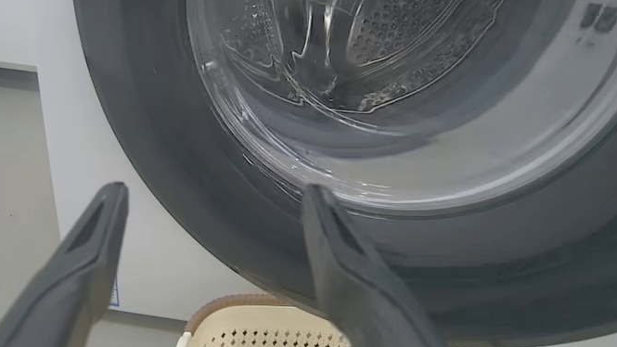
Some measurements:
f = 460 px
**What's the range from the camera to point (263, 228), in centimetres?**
46 cm

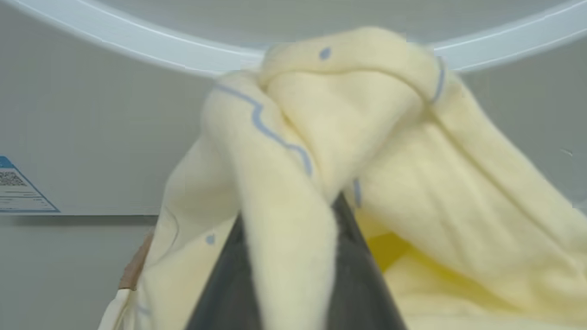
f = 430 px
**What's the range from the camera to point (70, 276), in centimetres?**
41 cm

